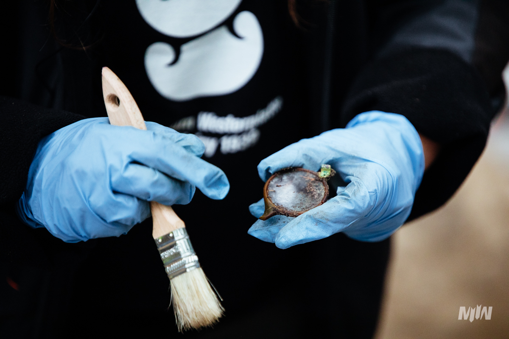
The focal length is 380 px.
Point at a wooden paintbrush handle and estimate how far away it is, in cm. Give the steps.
Position in the image: (134, 117)
Endpoints: (105, 67), (169, 232)
Size in pixels = sqrt((169 - 105)**2 + (232 - 67)**2) = 177 px
Physical size ~ 14.1 cm
Depth = focal length * physical size / size in pixels = 380 * 14.1 / 177 = 30.3 cm
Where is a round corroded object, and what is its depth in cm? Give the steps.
Position in the image: (294, 192)
Endpoints: (265, 199), (326, 183)
Size in pixels = sqrt((326 - 265)**2 + (199 - 183)**2) = 63 px
Physical size ~ 5.7 cm
Depth = focal length * physical size / size in pixels = 380 * 5.7 / 63 = 34.4 cm
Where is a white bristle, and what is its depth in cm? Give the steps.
Position in the image: (194, 301)
Endpoints: (186, 272), (202, 326)
Size in pixels = sqrt((202 - 186)**2 + (326 - 272)**2) = 56 px
Physical size ~ 4.5 cm
Depth = focal length * physical size / size in pixels = 380 * 4.5 / 56 = 30.5 cm
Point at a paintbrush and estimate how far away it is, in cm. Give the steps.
Position in the image: (167, 227)
Endpoints: (106, 67), (204, 325)
Size in pixels = sqrt((204 - 106)**2 + (325 - 67)**2) = 276 px
Physical size ~ 21.8 cm
Depth = focal length * physical size / size in pixels = 380 * 21.8 / 276 = 30.0 cm
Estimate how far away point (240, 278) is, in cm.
47.4
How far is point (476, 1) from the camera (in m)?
0.49
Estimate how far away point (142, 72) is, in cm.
40.9
